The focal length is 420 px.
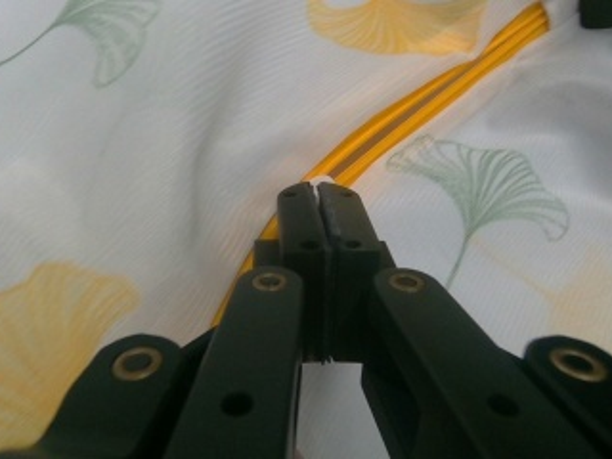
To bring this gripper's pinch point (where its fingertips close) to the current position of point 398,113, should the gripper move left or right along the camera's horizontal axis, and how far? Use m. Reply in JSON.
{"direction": "right", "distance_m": 0.030}

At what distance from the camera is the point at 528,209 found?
139mm

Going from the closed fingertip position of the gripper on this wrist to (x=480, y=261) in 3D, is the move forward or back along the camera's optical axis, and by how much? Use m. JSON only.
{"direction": "forward", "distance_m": 0.022}

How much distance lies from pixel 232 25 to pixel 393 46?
5.4 cm

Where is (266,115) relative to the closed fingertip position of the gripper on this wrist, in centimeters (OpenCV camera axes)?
(-1.1, -2.9, 1.3)

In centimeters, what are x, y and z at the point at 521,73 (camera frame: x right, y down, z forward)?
(7.6, -5.5, 14.9)

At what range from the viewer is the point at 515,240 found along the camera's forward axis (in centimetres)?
13.5

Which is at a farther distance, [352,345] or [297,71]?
[297,71]

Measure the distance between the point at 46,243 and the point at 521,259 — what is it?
0.136 metres

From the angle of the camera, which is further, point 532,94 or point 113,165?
point 532,94

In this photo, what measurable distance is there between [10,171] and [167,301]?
51mm

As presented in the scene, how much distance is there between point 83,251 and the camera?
100mm

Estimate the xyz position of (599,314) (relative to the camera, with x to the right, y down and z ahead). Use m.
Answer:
(0.093, 0.027, 0.135)

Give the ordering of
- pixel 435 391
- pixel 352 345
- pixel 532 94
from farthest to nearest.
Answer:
pixel 532 94
pixel 352 345
pixel 435 391

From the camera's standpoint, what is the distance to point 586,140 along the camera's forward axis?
14.8 centimetres

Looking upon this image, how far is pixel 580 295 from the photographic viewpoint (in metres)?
0.136

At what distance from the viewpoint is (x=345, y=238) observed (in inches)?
3.27

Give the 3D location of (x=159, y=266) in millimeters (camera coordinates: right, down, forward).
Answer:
(-37, 10, 104)

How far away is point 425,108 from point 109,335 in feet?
0.381

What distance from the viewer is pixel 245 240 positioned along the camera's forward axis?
10.8cm

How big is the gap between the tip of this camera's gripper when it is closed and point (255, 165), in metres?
0.021

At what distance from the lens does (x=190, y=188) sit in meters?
0.110

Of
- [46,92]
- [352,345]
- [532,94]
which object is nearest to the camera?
[352,345]

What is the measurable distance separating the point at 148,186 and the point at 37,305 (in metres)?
0.038

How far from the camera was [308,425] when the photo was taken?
0.103 metres

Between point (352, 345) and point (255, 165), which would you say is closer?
point (352, 345)
